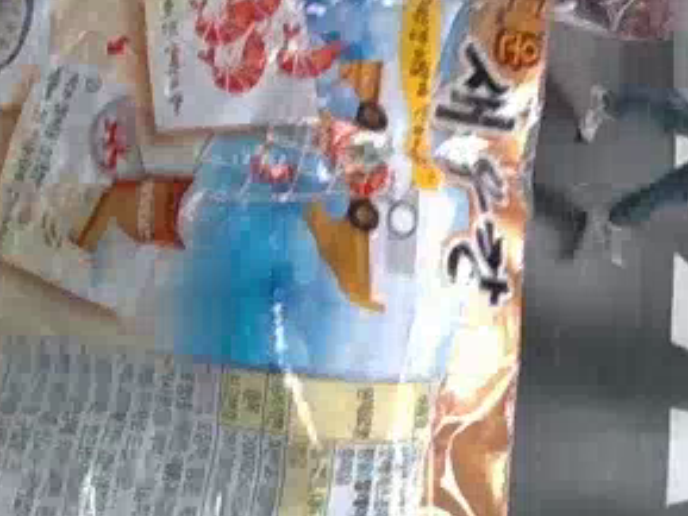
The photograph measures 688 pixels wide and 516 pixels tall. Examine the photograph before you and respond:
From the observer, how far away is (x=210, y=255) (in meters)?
0.158

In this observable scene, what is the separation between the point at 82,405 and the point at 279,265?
0.129 feet

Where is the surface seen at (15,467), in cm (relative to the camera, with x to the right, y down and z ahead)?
(-5.3, 3.4, 15.8)

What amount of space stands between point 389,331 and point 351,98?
41 mm

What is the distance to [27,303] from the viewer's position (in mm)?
156

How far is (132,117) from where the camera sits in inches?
6.21

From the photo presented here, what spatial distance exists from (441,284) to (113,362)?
0.058 meters

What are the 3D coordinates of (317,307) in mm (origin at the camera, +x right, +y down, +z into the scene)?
(-4, 8, 161)

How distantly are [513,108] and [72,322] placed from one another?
8.7cm

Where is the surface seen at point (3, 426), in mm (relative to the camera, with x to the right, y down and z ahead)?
(-55, 27, 158)

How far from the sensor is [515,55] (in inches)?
6.82

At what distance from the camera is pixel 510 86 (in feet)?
0.570

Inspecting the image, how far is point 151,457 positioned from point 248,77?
0.066m

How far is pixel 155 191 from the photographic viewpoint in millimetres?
157

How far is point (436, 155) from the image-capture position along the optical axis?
16.7 cm

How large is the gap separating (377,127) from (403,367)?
4.2 centimetres

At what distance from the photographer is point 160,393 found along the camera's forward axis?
0.159 m

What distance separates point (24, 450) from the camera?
0.518 feet
